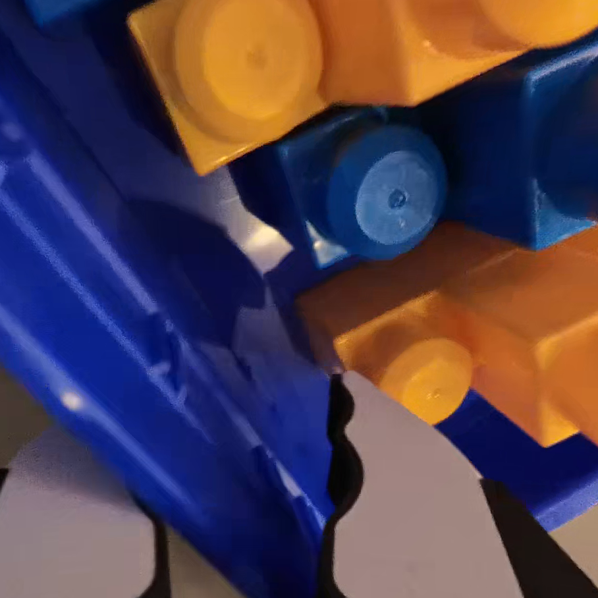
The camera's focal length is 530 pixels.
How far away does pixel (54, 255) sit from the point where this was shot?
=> ~8.3cm
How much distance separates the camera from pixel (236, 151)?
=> ~11.8cm
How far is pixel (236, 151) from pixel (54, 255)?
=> ~4.9cm
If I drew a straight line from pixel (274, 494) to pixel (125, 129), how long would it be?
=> ~10.3cm
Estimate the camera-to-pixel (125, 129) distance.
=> ~14.9cm
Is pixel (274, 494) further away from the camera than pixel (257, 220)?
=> nope
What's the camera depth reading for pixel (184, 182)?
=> ~15.8cm
